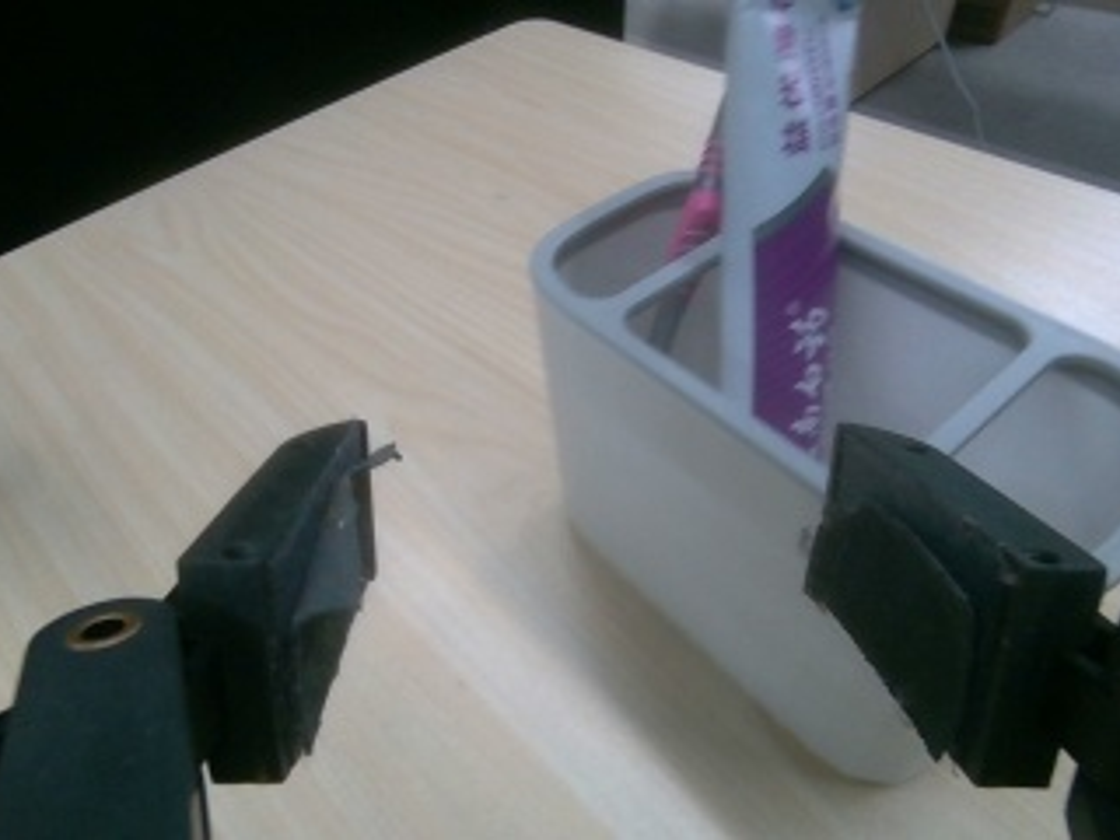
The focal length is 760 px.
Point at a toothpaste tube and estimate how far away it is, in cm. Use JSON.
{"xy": [789, 57], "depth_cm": 16.9}
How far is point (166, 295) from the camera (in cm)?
39.8
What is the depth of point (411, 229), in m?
0.42
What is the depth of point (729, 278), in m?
0.20
